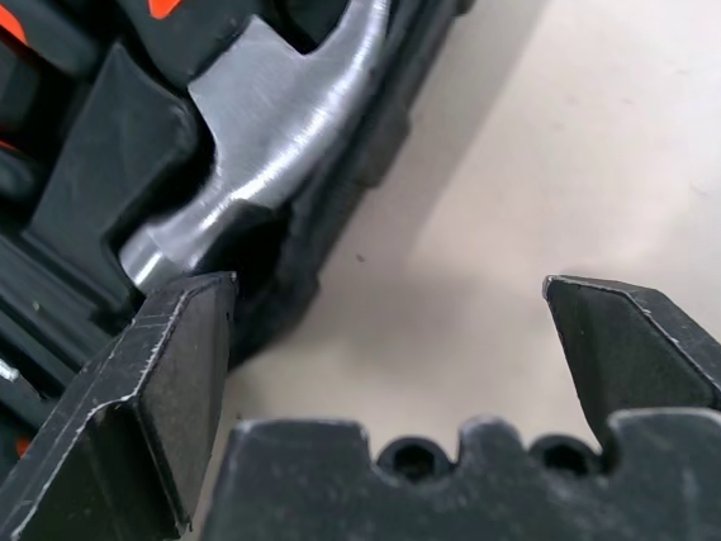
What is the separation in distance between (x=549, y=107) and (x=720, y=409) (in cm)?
7.6

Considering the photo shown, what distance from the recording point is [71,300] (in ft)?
0.376

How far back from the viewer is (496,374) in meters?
0.112

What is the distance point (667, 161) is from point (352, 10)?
0.073m

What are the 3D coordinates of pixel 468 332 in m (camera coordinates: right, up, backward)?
(0.024, -0.014, -0.114)

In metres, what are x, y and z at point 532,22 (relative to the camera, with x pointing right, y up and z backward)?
(0.039, 0.057, -0.114)

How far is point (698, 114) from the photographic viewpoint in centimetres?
10.6

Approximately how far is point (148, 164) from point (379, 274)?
57mm

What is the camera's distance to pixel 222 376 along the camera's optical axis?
0.299 ft

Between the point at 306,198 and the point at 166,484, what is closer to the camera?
the point at 166,484

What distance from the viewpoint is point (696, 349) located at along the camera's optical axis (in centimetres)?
6.7

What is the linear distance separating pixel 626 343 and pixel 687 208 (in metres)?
0.045

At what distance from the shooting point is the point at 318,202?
0.111 meters

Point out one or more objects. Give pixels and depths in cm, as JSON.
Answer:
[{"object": "hammer", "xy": [278, 140], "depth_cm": 10.4}]

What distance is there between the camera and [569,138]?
0.112 m

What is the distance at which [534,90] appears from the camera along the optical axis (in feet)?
0.374

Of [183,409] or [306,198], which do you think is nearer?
[183,409]

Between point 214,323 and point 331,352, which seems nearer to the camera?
point 214,323
